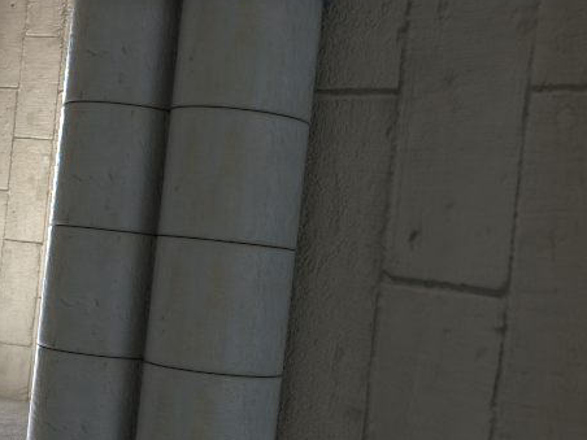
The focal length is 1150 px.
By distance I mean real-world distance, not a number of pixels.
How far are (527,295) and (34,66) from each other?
20.0 feet

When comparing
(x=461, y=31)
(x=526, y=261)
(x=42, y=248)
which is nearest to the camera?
(x=526, y=261)

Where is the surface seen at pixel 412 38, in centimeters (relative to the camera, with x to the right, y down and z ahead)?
(21, -32, 209)

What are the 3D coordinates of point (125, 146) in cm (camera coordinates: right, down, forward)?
(-31, -14, 210)

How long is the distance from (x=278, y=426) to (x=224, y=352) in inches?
10.2

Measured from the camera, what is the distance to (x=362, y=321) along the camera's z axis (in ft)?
6.84

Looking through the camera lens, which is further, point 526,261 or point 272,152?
point 272,152

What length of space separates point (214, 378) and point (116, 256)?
0.30 meters

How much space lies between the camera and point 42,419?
6.90 feet

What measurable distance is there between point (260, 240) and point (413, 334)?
0.31 m

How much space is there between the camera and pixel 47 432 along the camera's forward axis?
2.09 metres

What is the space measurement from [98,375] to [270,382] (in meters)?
0.32

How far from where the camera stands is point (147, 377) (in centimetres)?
205

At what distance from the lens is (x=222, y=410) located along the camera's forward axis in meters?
1.99

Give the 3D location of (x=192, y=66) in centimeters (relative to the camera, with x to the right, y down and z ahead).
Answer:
(-18, -27, 205)

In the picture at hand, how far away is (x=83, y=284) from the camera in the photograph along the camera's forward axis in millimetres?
2086

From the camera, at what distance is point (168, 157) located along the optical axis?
2083 mm

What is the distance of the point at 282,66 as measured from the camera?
204 centimetres

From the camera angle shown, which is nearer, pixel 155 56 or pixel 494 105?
pixel 494 105

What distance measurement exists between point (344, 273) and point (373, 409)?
0.84 feet

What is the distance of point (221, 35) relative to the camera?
2.03 meters

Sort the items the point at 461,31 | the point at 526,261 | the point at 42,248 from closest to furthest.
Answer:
1. the point at 526,261
2. the point at 461,31
3. the point at 42,248

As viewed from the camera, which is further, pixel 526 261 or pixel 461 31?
pixel 461 31
